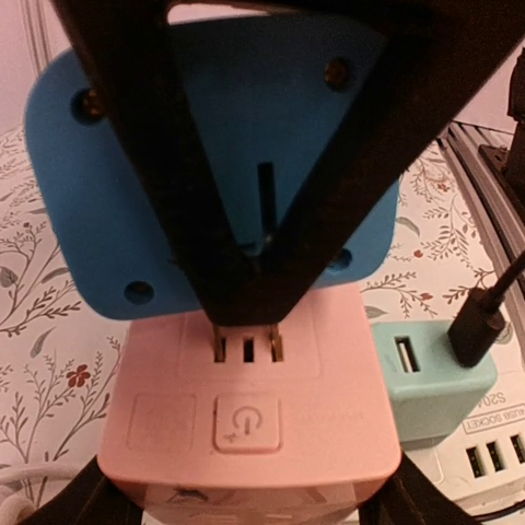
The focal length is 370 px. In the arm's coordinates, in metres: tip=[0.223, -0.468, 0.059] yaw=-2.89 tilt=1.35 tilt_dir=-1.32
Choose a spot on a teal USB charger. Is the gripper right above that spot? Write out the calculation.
Teal USB charger: at (434, 393)
Where the gripper would land: (249, 449)
Offset right in the image ≈ 0.047 m
Offset up in the image ≈ 0.003 m
Image right, in the arm's axes = (cos(yaw), sin(yaw)) = (cos(-2.89), sin(-2.89)) = (-0.969, -0.249)
Image up, in the arm's axes = (-sin(yaw), cos(yaw)) = (0.249, -0.969)
Move = offset right · image right + offset up · image up = 0.047 · (-0.969, -0.249) + 0.003 · (0.249, -0.969) = (-0.045, -0.015) m
Goal = tip + move = (0.223, -0.468) + (-0.045, -0.015) = (0.178, -0.483) m
Distance to move = √((-0.045)² + (-0.015)²) = 0.047 m
Lined up (within 0.02 m)? 0.047 ≥ 0.02, so no
